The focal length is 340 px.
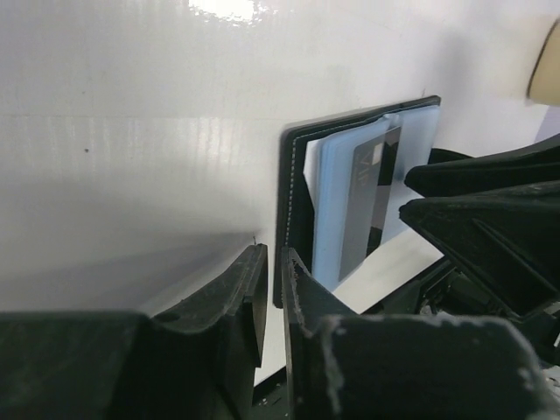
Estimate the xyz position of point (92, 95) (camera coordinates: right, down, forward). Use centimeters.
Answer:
(-5.1, -3.2, 9.3)

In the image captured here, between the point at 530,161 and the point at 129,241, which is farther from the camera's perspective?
the point at 530,161

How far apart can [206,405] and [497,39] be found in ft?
1.165

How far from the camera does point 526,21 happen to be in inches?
12.81

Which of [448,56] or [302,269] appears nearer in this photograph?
[302,269]

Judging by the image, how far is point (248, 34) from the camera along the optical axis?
11.9 centimetres

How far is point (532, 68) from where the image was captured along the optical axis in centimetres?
40.4

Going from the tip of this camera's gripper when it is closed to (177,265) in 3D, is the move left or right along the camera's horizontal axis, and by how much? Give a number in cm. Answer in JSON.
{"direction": "left", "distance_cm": 3.6}

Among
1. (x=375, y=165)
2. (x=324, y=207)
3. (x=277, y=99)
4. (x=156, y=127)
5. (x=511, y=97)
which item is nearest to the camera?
(x=156, y=127)

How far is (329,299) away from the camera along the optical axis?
8.7 centimetres

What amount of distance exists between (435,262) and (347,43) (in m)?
0.353

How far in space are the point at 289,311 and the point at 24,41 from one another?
88 mm

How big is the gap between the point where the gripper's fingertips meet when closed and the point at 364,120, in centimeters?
8.7

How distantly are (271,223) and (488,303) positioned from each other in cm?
40.1

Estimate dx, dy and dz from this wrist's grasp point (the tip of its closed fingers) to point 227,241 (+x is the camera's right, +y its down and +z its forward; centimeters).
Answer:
(-1.9, -0.3, 0.1)

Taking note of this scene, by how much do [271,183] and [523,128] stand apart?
0.515 m

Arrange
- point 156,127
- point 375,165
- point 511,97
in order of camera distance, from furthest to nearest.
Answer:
point 511,97 > point 375,165 > point 156,127

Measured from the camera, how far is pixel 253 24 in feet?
0.390

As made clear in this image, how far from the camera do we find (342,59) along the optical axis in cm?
15.9

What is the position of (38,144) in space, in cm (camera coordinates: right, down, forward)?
(-6.2, -1.8, 8.9)

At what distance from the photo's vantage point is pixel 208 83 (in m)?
0.116

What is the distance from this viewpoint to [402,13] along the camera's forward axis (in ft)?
0.585

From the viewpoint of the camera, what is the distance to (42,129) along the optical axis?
0.088 meters

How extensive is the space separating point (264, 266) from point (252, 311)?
0.037m

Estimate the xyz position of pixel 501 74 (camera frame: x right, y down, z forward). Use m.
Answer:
(0.221, -0.137, 0.334)

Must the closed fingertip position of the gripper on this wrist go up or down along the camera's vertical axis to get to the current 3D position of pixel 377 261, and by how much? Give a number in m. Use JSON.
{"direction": "down", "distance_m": 0.024}

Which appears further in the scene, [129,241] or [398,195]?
[398,195]
